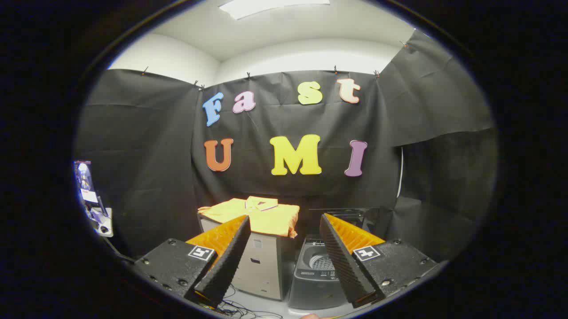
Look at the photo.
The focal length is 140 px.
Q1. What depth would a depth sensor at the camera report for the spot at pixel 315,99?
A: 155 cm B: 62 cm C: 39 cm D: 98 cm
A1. D

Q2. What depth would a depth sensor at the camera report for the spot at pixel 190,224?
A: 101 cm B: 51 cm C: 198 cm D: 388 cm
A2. A

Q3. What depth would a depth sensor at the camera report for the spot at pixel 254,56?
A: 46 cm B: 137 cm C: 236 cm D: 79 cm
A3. B

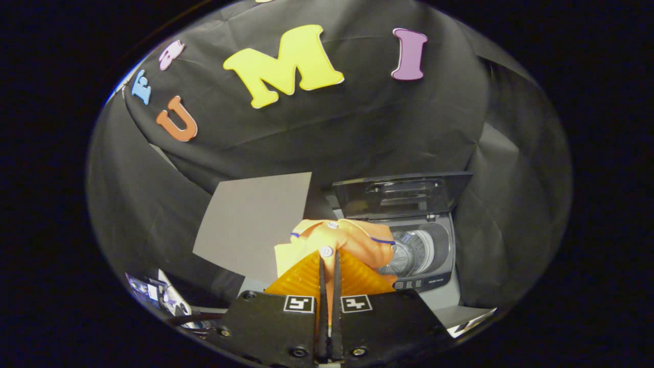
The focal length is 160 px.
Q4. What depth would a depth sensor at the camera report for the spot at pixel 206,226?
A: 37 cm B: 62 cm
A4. A

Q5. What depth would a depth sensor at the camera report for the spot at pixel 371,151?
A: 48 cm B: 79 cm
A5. B

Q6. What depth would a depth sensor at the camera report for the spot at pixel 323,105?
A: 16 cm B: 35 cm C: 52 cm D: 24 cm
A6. C

